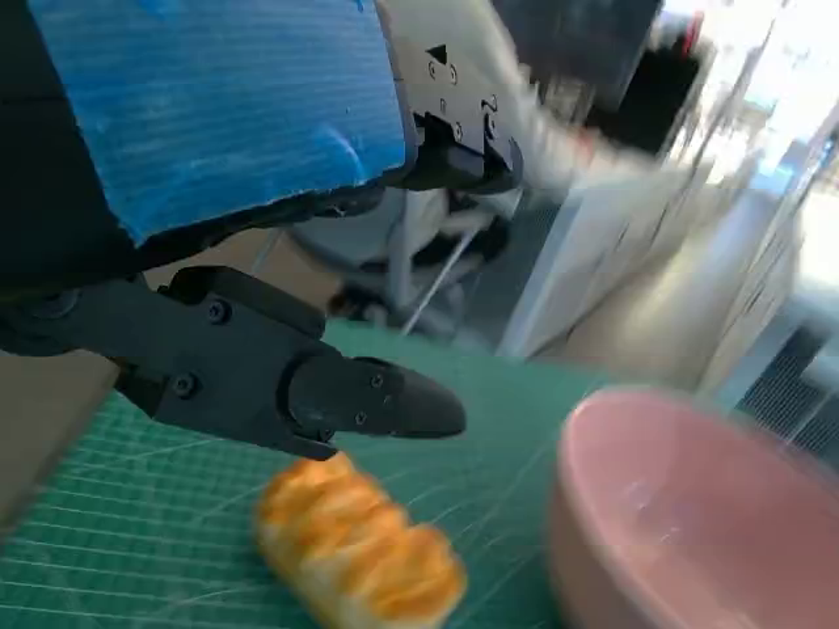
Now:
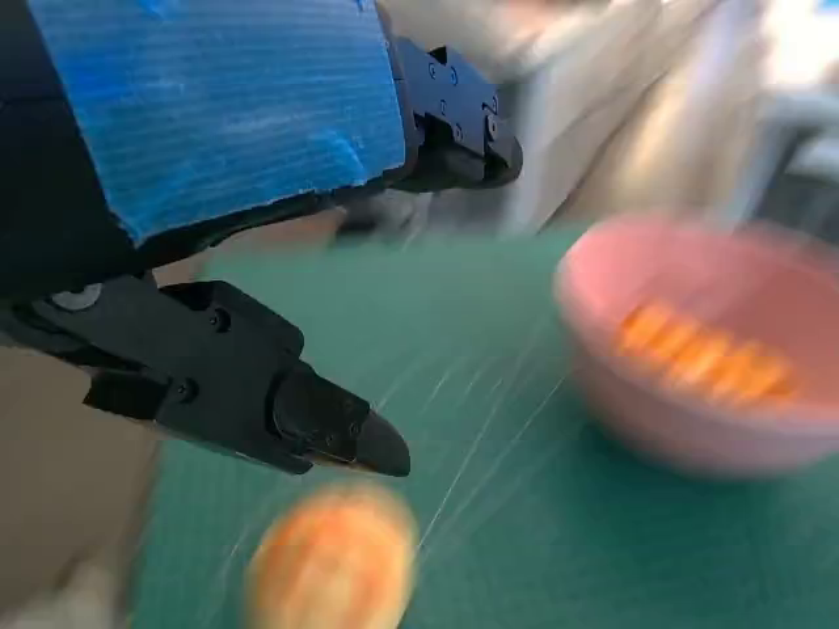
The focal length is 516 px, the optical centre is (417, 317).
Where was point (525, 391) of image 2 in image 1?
[489, 554]
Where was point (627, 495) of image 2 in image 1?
out of view
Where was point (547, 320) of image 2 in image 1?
[532, 471]
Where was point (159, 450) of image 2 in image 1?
[34, 508]
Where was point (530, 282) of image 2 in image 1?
[523, 421]
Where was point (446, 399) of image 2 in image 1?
hidden
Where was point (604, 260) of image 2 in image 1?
[617, 430]
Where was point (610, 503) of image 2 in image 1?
out of view
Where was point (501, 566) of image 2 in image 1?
out of view
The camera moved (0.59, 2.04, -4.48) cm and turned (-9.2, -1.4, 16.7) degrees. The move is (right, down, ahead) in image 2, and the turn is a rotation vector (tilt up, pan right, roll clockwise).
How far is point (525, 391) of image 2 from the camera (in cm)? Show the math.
In image 1: (489, 554)
Lens distortion: small
Without the rotation = (489, 554) rotated by (9.2, 1.4, -16.7) degrees = (548, 432)
Shift in y = 432 − 391 = 41 px
Pixels from centre = 432 − 317 = 115 px
Depth = (focal length × move down − pixels from centre × move ahead) ÷ shift = (516 × 2.04 − 115 × (-4.48)) ÷ 41 = (1052.64 − (-515.2)) ÷ 41 = 1567.84 ÷ 41 = 38.2 cm
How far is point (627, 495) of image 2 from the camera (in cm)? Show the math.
In image 1: out of view, so can't triangulate
Estimated depth ≈ 30.8 cm
